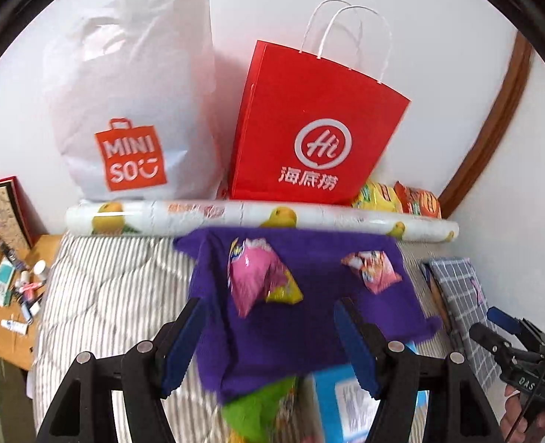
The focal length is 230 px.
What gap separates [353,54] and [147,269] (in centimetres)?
48.3

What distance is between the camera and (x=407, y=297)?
1.051 ft

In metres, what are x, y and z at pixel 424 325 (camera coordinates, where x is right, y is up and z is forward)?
(0.241, -0.157, 0.271)

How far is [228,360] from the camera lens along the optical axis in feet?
0.649

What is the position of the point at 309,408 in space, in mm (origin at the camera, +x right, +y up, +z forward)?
(39, -190, 174)

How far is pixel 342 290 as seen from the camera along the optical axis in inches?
12.82

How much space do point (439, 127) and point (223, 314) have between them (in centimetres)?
64.1

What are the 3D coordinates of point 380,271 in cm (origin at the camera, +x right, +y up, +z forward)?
(16.7, -7.4, 31.7)

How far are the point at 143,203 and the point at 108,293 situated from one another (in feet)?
0.429

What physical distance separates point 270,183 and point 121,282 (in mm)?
262

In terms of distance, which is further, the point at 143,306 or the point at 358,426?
the point at 143,306

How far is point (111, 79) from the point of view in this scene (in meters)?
0.152

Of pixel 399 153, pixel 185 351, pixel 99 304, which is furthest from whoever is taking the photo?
pixel 399 153

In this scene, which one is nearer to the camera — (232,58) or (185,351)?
(185,351)

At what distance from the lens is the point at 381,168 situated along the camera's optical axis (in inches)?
20.39

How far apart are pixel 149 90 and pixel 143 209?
0.157 meters

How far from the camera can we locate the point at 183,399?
0.174 m

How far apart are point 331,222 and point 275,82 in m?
0.222

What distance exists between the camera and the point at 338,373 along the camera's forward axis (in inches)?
7.22

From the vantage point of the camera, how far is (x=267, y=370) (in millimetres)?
208

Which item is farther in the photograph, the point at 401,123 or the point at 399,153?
the point at 399,153

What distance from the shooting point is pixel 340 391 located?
6.67 inches

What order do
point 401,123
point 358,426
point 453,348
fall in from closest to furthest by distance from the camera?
1. point 358,426
2. point 453,348
3. point 401,123
